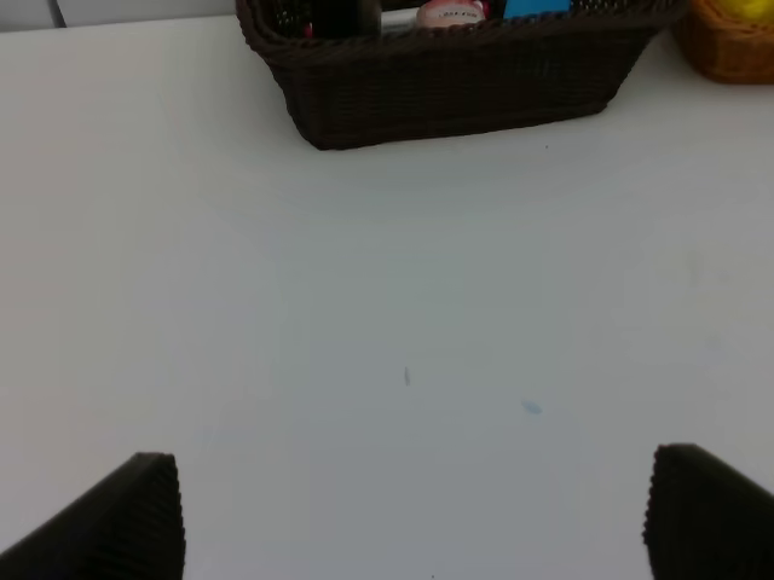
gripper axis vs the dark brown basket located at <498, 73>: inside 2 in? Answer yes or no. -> No
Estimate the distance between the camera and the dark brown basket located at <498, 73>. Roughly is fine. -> 19 in
